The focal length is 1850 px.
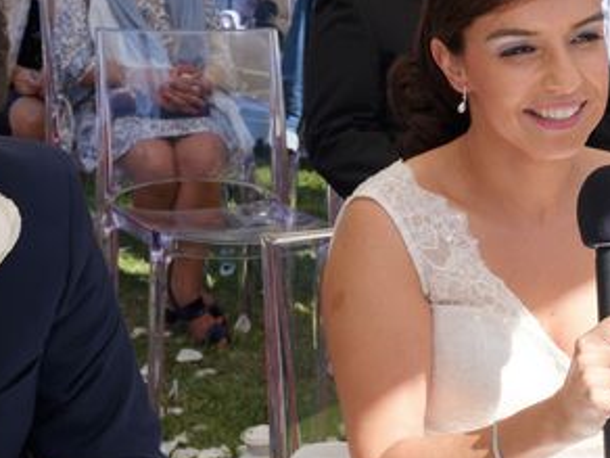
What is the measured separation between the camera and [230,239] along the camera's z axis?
17.9 ft

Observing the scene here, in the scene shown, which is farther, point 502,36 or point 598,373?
point 502,36

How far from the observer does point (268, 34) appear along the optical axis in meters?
5.83

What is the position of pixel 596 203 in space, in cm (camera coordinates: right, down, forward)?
(32, -3, 201)

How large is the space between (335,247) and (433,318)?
0.61 feet

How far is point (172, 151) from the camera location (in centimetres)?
603

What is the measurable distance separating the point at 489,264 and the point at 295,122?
14.5 feet

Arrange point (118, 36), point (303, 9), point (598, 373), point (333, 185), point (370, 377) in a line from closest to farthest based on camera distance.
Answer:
point (598, 373)
point (370, 377)
point (333, 185)
point (118, 36)
point (303, 9)

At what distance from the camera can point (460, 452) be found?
8.07ft

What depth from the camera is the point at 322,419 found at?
356 centimetres

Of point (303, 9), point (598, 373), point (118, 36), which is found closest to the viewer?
point (598, 373)

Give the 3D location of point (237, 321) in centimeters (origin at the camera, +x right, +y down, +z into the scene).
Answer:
(-23, 32, 640)

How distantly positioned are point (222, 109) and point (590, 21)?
10.9 ft

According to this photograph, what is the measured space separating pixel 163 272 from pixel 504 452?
3.19 metres

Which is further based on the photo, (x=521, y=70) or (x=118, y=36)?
(x=118, y=36)

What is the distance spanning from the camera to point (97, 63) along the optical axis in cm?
578

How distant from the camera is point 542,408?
2233 mm

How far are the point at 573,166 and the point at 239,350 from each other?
3.33 m

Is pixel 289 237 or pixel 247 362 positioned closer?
pixel 289 237

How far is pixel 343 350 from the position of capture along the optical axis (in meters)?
2.65

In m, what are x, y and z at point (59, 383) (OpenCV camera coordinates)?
(-0.30, 0.19, 2.29)

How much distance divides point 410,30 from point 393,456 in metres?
2.05

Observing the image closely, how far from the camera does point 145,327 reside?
6331 mm
